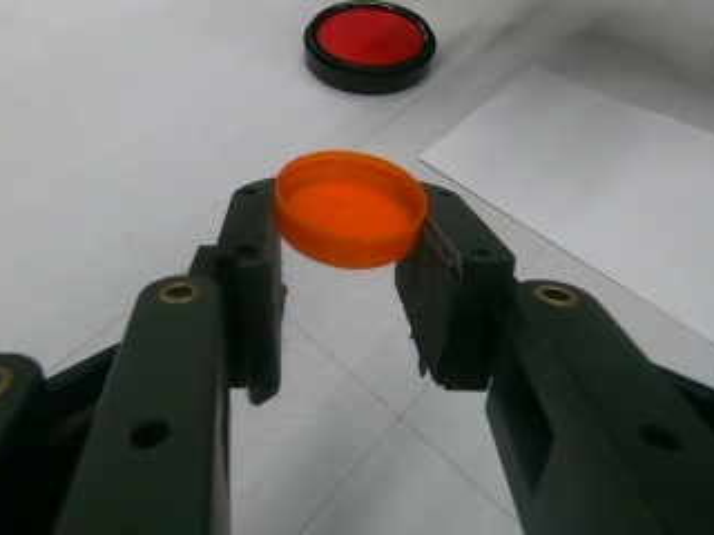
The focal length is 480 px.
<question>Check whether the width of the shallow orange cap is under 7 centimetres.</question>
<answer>yep</answer>
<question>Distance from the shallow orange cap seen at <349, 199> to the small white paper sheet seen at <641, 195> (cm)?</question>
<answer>about 16.5 centimetres</answer>
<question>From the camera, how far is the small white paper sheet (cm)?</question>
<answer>about 20.4 centimetres</answer>
